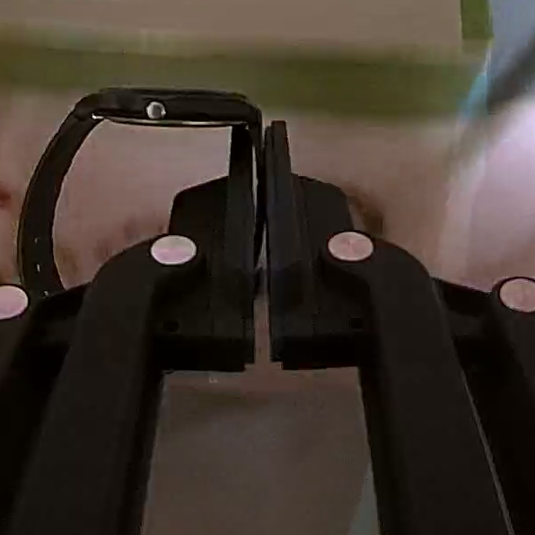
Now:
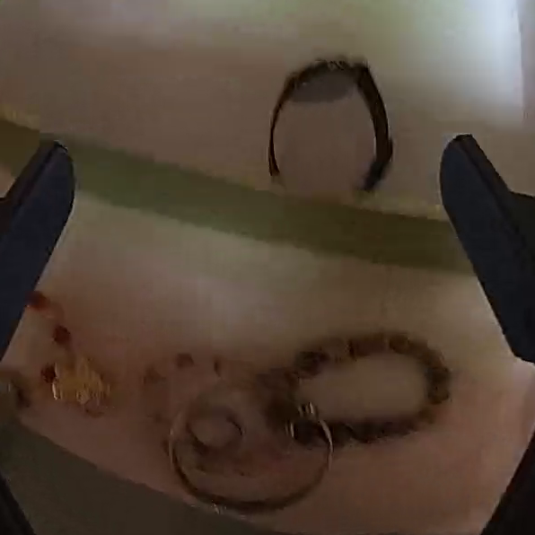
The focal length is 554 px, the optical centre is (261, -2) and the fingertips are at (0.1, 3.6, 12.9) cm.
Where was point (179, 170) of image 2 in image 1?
[111, 50]
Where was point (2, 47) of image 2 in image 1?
out of view
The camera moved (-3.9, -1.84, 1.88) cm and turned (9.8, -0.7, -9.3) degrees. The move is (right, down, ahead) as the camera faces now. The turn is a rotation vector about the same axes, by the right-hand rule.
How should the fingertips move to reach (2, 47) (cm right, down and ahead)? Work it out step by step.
In image 1: out of view, so can't triangulate
Depth ≈ 26.4 cm
Right of the camera ≈ -13.4 cm
Down from the camera ≈ 2.5 cm
Offset = (right, down, depth) - fingertips = (-13.4, 2.5, 26.4) - (0.1, 3.6, 12.9) = (-13.5, -1.1, 13.5) cm
Between the fingers? no
